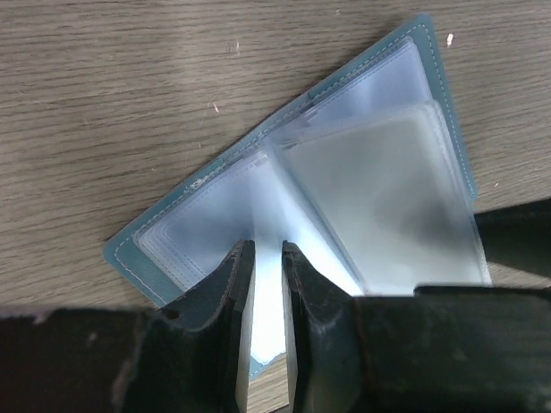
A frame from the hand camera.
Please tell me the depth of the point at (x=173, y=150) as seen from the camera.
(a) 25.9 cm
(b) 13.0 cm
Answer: b
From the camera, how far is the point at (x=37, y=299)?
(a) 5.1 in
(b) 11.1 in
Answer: a
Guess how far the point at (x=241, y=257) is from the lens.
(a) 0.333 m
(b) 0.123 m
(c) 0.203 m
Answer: b
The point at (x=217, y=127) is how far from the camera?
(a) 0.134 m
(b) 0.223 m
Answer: a
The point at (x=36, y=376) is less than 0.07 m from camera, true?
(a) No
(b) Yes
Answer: b
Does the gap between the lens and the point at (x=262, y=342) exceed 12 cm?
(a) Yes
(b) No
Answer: a
